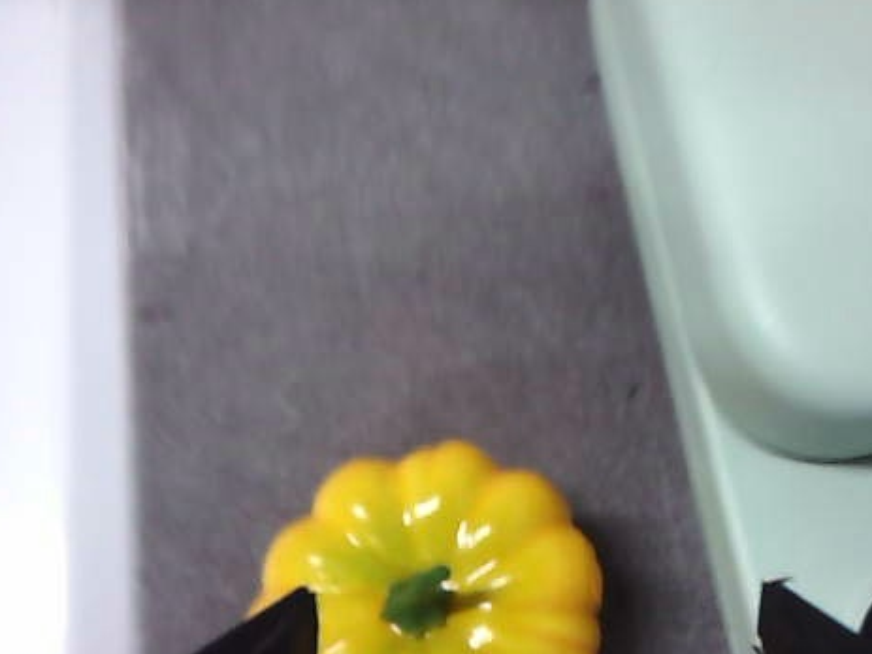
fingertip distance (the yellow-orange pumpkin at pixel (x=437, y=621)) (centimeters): 6.2
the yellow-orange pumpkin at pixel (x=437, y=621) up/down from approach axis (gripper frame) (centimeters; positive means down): 3.4
